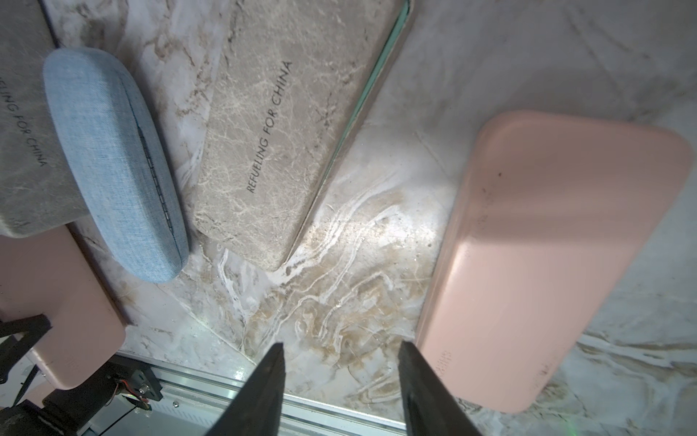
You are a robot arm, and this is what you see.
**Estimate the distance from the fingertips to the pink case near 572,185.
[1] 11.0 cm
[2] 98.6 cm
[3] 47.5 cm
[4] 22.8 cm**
1

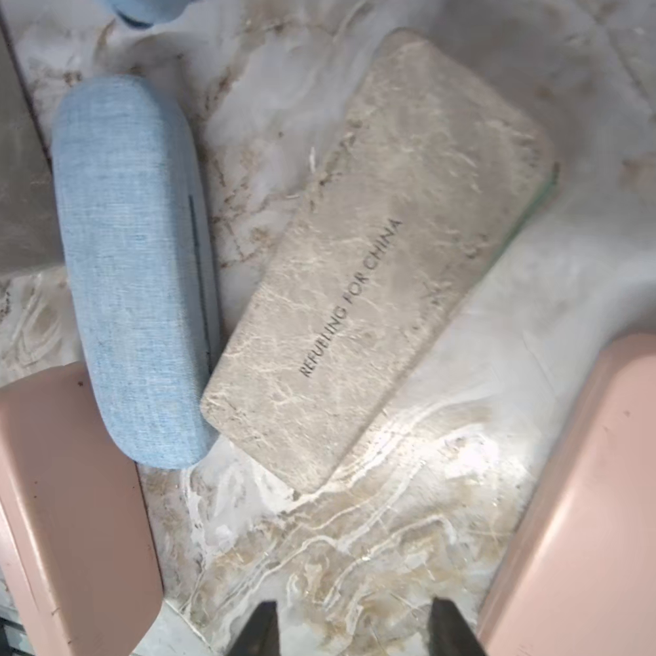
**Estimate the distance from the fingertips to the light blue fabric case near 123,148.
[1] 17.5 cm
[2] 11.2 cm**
1

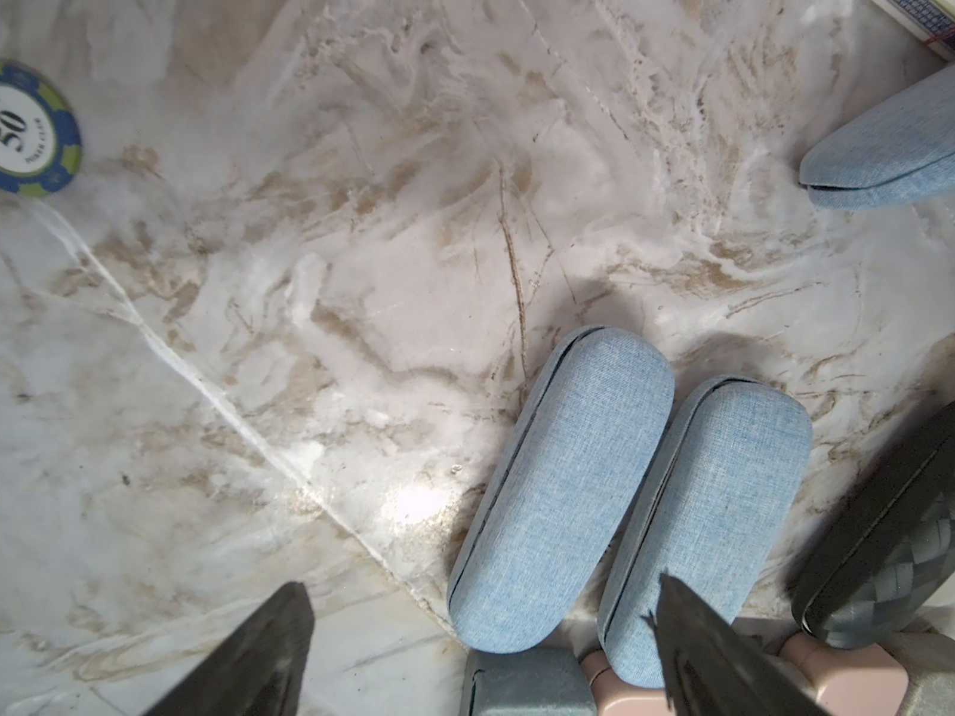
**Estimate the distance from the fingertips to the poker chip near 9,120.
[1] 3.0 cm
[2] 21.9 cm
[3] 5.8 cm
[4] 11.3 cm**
2

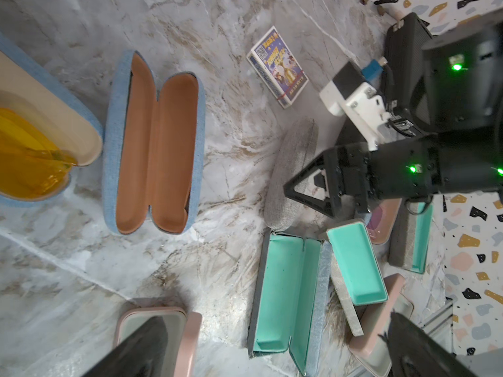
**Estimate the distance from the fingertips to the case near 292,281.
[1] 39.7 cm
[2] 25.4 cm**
2

